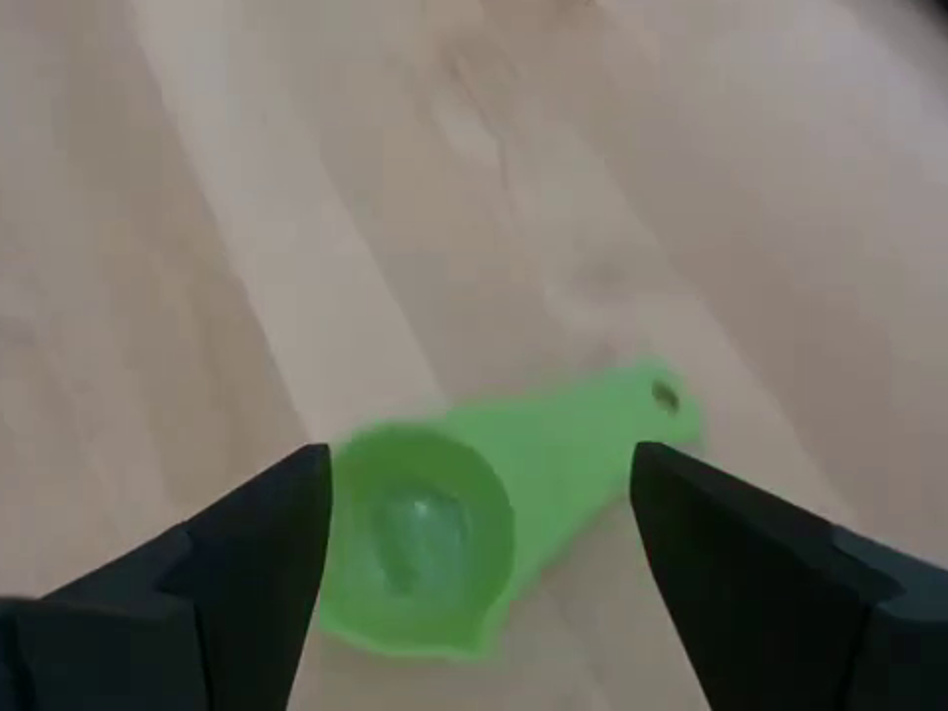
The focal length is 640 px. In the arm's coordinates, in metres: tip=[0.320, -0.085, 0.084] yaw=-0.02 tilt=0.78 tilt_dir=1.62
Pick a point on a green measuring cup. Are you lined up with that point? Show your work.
Green measuring cup: at (417, 605)
Spot straight below the gripper: (476, 519)
Error right in the picture ≈ -0.015 m
Error up in the picture ≈ -0.019 m
Picture right, in the arm's axes = (cos(yaw), sin(yaw)) = (cos(-0.02), sin(-0.02)) = (1.000, -0.020)
Picture up, in the arm's axes = (-sin(yaw), cos(yaw)) = (0.020, 1.000)
Move = error right × picture right + error up × picture up = -0.015 × (1.000, -0.020) + (-0.019) × (0.020, 1.000) = (-0.015, -0.019) m
Target = tip + move = (0.320, -0.085) + (-0.015, -0.019) = (0.305, -0.104) m
Distance to move = √((-0.015)² + (-0.019)²) = 0.024 m
Lined up (within 0.02 m)? 0.024 ≥ 0.02, so no
